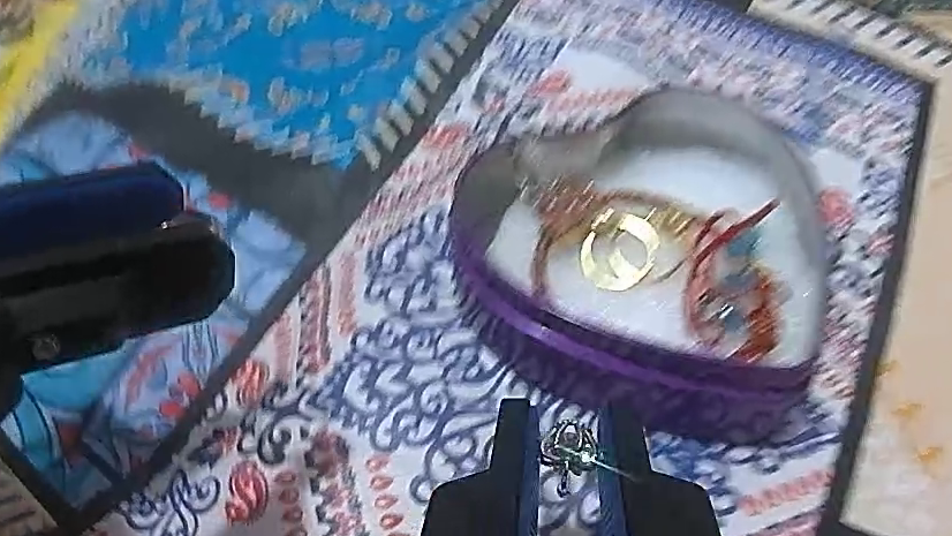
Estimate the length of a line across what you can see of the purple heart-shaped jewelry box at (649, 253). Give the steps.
True size: about 9.6 cm
Edges: (451, 214), (825, 289)
Size in the image = sqrt((825 - 451)^2 + (289 - 214)^2) = 381 px
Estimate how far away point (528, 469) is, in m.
0.100
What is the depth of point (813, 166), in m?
0.237
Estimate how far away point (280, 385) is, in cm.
18.7
